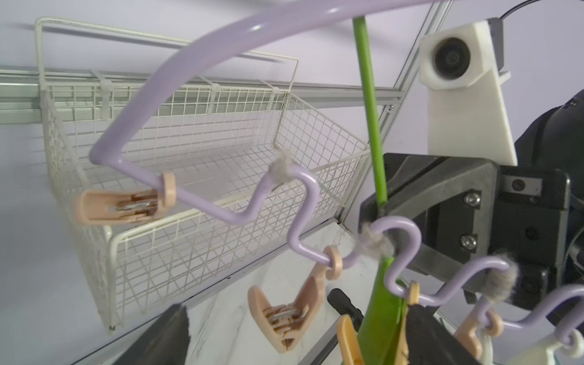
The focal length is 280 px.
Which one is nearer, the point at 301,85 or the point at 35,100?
the point at 35,100

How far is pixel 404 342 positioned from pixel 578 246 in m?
0.16

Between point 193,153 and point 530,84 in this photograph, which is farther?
point 530,84

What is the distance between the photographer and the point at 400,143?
741 mm

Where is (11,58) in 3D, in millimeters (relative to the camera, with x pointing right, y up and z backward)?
(-200, 84, -200)

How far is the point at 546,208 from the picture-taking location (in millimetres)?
138

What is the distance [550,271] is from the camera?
0.461 feet

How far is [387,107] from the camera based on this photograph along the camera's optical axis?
28.25 inches

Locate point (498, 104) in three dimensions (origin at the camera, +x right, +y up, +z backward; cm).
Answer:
(11.9, 4.2, -15.4)

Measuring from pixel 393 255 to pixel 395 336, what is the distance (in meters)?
0.04

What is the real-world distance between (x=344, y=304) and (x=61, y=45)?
1.968 ft

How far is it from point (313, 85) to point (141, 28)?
0.891ft

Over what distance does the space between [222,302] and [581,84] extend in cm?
77.2

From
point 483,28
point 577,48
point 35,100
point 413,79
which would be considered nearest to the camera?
point 483,28

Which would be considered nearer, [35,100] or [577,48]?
[35,100]

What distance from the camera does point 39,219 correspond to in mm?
287

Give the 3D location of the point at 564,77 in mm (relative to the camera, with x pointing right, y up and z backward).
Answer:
(516, 186, -499)

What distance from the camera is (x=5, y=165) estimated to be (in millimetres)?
241

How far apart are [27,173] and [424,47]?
0.34 metres

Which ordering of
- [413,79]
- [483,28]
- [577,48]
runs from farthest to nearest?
1. [413,79]
2. [577,48]
3. [483,28]

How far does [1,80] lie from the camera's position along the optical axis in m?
0.19

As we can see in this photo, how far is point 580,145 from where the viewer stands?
0.565 ft

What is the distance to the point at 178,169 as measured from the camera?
0.36m
